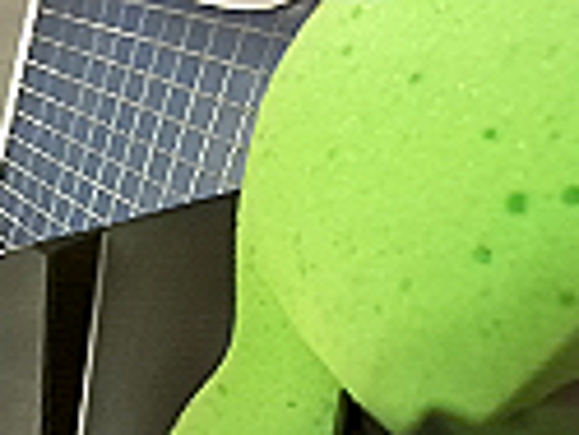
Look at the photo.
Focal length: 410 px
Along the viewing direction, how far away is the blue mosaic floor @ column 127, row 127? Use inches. 26.6 inches
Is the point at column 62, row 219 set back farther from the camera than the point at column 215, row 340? yes
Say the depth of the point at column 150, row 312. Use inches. 12.8 inches
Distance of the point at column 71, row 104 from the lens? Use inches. 29.4 inches
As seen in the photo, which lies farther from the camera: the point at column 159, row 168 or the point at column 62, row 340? the point at column 159, row 168
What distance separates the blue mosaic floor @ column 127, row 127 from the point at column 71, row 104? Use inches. 6.2 inches
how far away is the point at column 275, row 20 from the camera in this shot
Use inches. 21.4 inches
